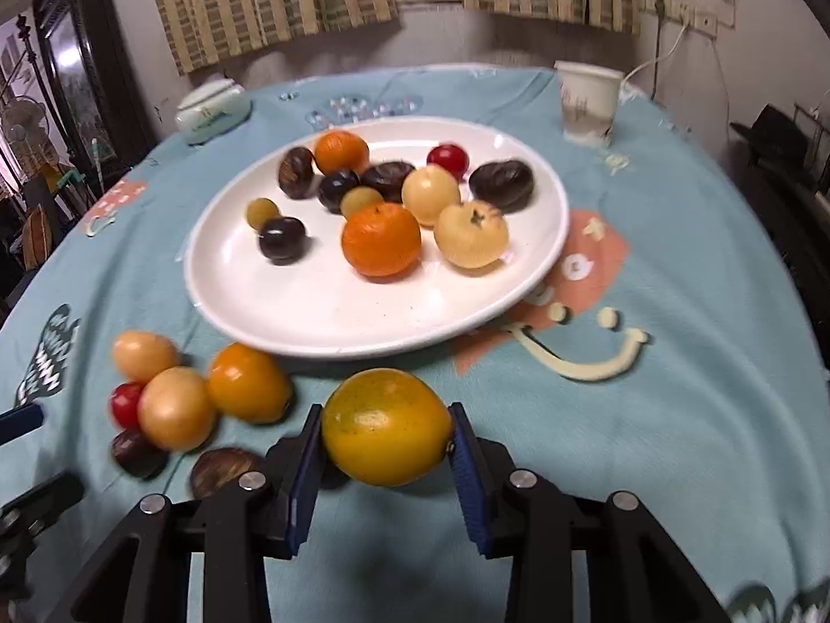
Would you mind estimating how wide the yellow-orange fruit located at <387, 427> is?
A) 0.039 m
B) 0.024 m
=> A)
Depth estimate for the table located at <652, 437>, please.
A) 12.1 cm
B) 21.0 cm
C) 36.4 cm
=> A)
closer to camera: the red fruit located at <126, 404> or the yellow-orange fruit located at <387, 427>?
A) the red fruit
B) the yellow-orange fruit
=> B)
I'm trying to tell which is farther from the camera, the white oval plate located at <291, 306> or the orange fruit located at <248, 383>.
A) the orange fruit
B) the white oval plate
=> B)
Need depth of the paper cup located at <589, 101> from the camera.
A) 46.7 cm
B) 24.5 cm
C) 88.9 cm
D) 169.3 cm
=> B)
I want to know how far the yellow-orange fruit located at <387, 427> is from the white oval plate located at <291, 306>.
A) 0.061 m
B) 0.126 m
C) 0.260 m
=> B)
